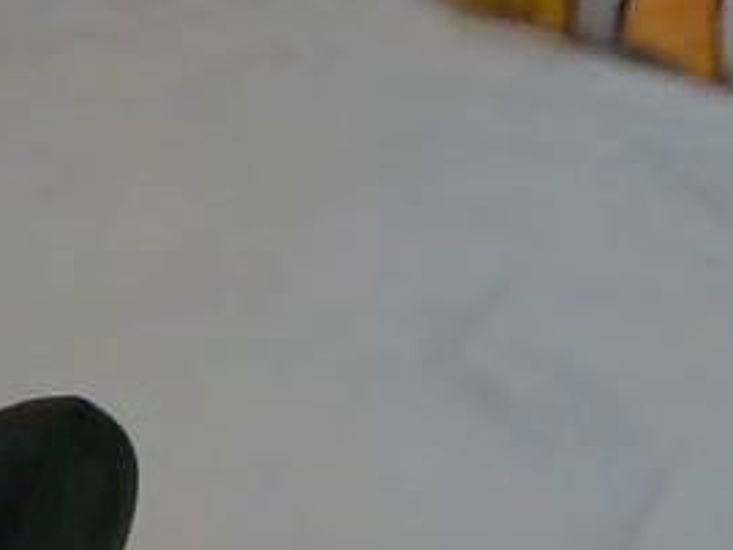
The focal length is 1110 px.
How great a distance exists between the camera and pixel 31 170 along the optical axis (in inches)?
22.34

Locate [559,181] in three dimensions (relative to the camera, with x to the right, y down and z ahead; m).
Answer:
(0.090, -0.043, 0.519)

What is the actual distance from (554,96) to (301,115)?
0.133 m

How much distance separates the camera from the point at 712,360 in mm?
414

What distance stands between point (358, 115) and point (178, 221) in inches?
4.82

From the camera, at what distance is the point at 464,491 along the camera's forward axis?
1.219 feet

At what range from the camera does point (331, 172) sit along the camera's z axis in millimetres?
542

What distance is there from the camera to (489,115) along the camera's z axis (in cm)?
57.4

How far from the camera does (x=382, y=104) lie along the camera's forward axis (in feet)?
1.941

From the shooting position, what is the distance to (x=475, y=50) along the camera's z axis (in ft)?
2.085

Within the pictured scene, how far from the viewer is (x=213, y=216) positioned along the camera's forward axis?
1.701 ft

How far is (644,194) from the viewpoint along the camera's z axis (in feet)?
1.657

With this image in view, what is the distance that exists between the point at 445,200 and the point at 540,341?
0.108 meters

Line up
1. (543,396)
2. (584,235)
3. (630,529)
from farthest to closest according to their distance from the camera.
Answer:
(584,235), (543,396), (630,529)

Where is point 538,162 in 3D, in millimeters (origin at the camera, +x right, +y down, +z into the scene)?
(82, -53, 534)

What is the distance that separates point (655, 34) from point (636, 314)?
224 mm

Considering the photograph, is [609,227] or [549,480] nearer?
[549,480]

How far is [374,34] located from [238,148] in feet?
0.459

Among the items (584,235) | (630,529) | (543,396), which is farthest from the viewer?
(584,235)

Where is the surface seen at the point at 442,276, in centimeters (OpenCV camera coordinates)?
(3.3, 0.1, 46.8)

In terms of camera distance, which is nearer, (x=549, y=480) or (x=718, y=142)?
(x=549, y=480)

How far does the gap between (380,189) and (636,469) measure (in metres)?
0.205
